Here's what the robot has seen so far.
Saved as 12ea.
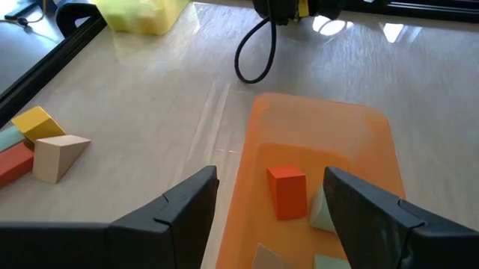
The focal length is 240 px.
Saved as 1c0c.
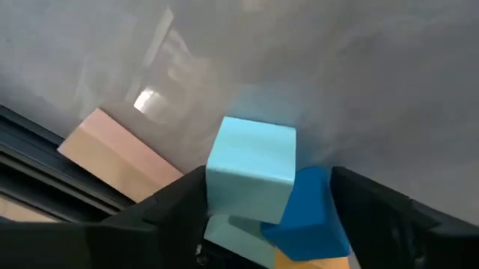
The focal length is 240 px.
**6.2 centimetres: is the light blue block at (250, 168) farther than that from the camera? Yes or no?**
yes

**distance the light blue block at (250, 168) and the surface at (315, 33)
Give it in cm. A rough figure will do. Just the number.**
5

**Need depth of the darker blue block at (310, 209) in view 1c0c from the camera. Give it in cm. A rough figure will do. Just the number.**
10

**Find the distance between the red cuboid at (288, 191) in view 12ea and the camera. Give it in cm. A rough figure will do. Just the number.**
22

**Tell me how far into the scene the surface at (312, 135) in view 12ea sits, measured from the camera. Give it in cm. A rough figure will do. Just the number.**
27

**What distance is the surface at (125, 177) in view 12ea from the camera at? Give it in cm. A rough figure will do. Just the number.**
26

